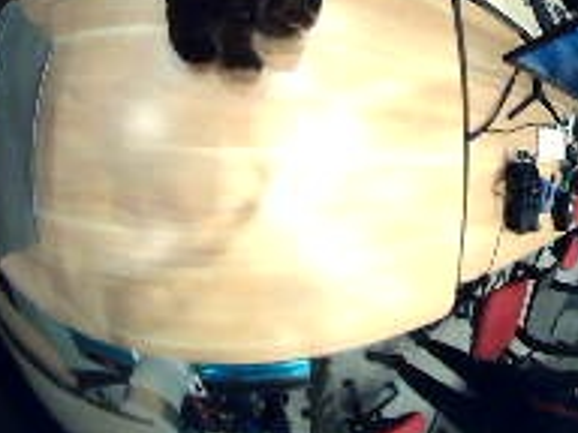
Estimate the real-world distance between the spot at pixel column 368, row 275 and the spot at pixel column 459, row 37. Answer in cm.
About 58.8 cm.
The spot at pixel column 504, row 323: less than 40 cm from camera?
No
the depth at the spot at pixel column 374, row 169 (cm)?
The depth is 31.2 cm.
